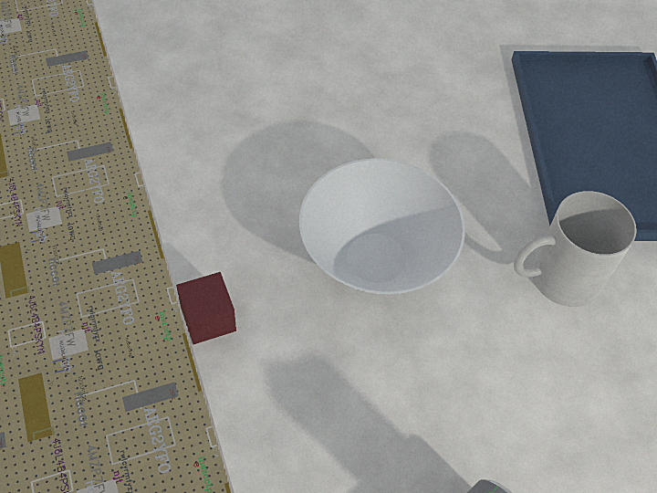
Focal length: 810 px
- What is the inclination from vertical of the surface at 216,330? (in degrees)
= 0
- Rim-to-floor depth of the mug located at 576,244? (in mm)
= 102
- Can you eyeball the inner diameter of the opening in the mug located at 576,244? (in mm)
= 78
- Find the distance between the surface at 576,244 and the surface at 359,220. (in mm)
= 249
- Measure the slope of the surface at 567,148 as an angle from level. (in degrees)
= 0
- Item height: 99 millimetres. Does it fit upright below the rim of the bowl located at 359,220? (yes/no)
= no
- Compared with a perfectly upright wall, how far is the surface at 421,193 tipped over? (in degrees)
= 36
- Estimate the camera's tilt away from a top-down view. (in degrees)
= 34
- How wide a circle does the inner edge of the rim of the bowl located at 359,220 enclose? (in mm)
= 171
